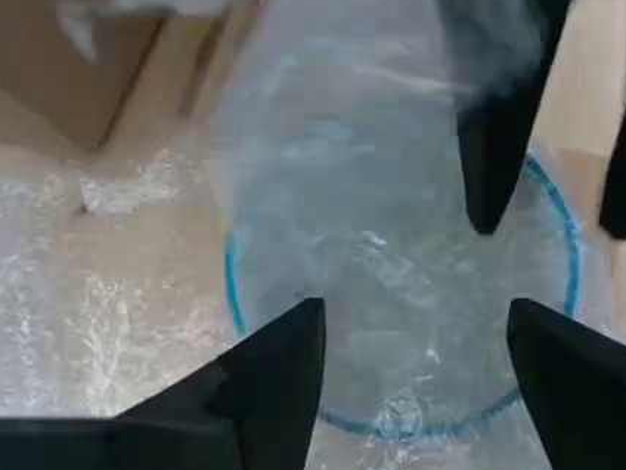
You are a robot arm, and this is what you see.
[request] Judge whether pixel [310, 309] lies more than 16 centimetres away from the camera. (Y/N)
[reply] N.
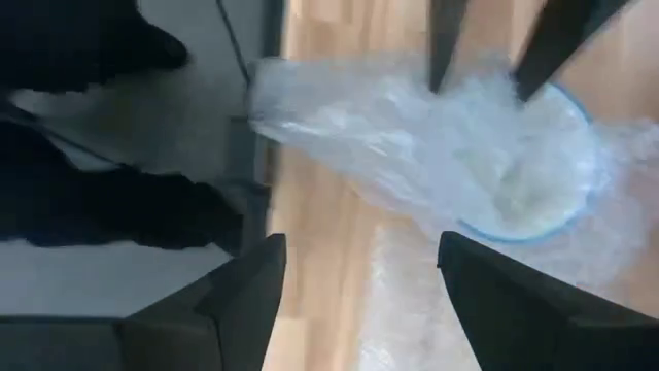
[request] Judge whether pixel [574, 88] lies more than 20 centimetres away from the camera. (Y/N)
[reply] Y.
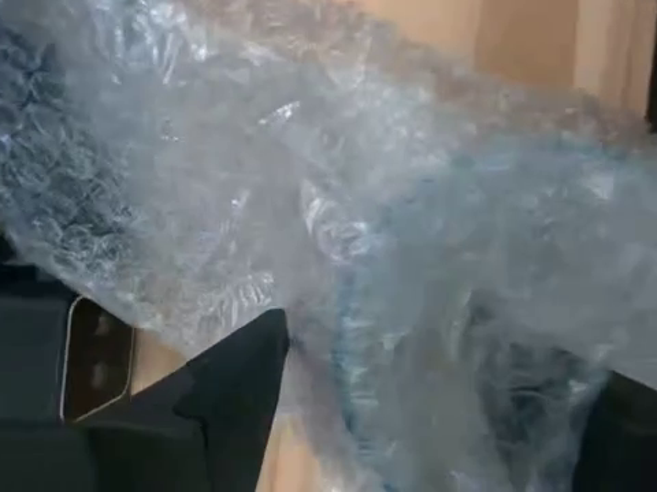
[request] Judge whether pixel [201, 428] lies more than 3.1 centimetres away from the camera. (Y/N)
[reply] Y.
